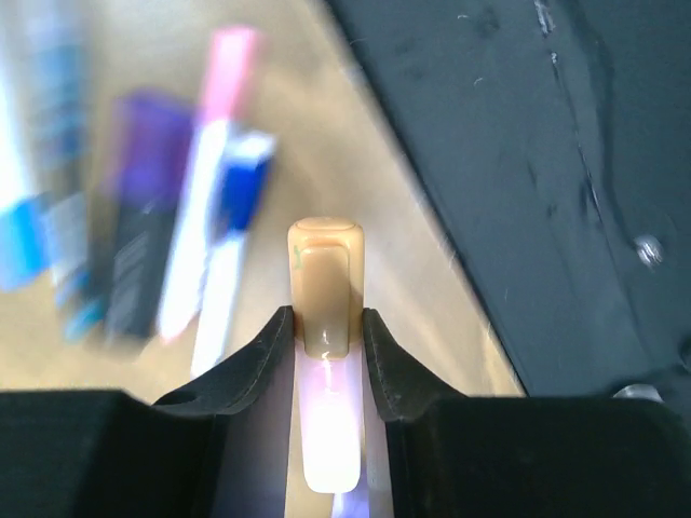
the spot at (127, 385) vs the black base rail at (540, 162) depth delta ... 32 mm.
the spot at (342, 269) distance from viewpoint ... 131 mm.
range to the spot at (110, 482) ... 38 mm.
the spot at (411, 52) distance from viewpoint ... 152 mm.
